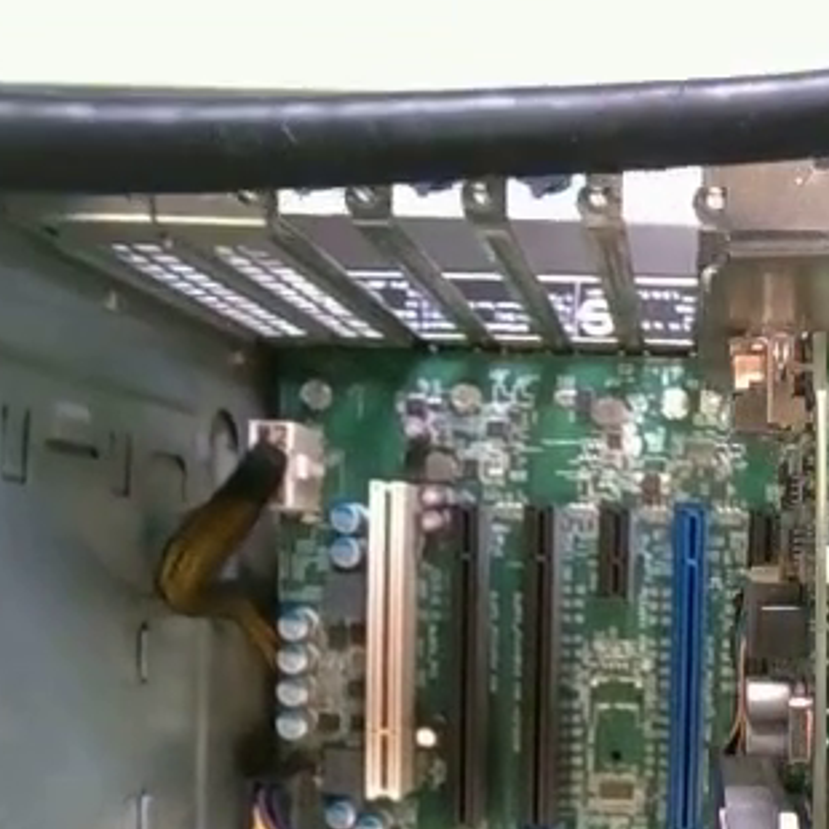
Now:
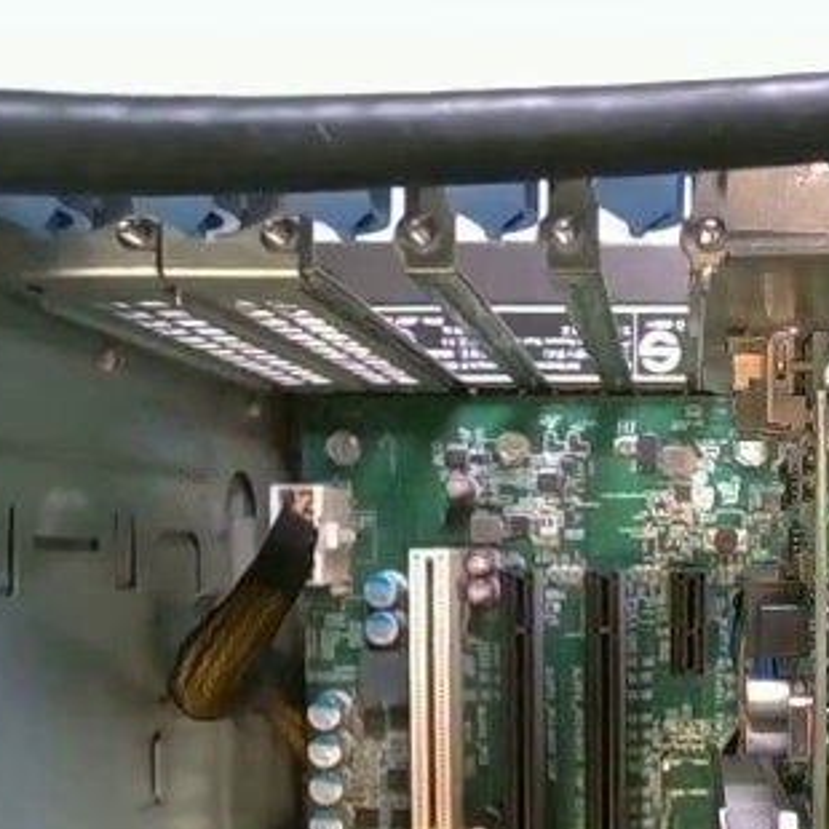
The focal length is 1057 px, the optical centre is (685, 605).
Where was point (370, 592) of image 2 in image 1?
[336, 520]
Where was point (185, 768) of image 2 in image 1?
[168, 659]
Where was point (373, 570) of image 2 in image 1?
[339, 502]
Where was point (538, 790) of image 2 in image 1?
[480, 700]
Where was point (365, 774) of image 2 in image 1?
[328, 682]
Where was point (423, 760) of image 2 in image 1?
[378, 668]
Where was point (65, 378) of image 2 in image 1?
[74, 310]
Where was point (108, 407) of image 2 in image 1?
[109, 339]
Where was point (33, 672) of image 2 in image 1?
[41, 550]
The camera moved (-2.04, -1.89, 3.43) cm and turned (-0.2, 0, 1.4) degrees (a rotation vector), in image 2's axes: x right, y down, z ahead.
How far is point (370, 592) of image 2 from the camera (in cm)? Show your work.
In image 1: (336, 520)
Lens distortion: small
Corrected for the turn = (336, 520) rotated by (0.2, 0, -1.4) degrees = (334, 525)
Disparity in y = 525 - 592 = -67 px
Pixels from centre = 525 - 605 = -80 px
Depth = (focal length * move down - pixels from centre * move ahead) / disparity = (1057 * (-1.89) - (-80) * 3.43) / (-67) = (-1997.73 - (-274.4)) / (-67) = -1723.33 / (-67) = 25.7 cm
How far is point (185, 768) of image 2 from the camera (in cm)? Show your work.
In image 1: (168, 659)
Lens distortion: small
Corrected for the turn = (168, 659) rotated by (0.2, 0, -1.4) degrees = (170, 668)
Disparity in y = 668 - 768 = -100 px
Pixels from centre = 668 - 605 = 63 px
Depth = (focal length * move down - pixels from centre * move ahead) / disparity = (1057 * (-1.89) - 63 * 3.43) / (-100) = (-1997.73 - 216.09) / (-100) = -2213.82 / (-100) = 22.1 cm
